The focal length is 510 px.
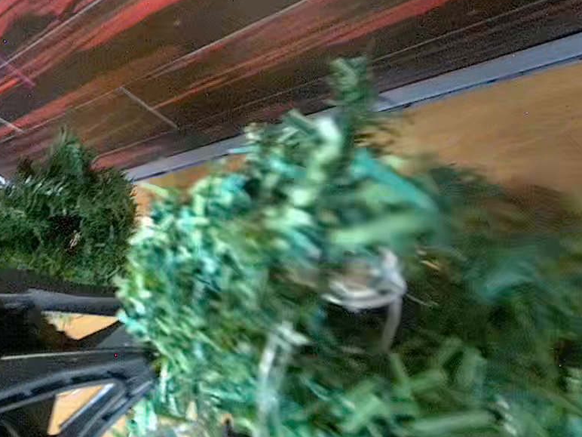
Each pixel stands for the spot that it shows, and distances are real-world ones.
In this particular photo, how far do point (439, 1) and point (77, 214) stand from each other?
36.3 cm

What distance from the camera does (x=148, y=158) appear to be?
2.516 feet

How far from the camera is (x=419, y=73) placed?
576mm

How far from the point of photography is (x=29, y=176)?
40.8cm

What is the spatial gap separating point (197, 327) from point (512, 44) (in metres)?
0.492

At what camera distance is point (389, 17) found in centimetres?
50.6

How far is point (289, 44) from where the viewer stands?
1.744ft

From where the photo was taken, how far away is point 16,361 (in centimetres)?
17.7

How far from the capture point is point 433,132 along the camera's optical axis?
54.7cm

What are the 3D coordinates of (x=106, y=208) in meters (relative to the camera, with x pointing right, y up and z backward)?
(-0.162, 0.007, -0.426)

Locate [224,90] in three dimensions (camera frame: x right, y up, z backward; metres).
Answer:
(-0.081, 0.143, -0.602)

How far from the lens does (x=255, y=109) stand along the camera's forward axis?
0.642 m

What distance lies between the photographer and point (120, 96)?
615 mm

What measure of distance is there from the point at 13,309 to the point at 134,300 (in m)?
0.099

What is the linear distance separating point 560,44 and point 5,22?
1.760 ft

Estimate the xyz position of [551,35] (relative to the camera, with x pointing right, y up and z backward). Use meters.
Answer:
(0.216, 0.154, -0.527)
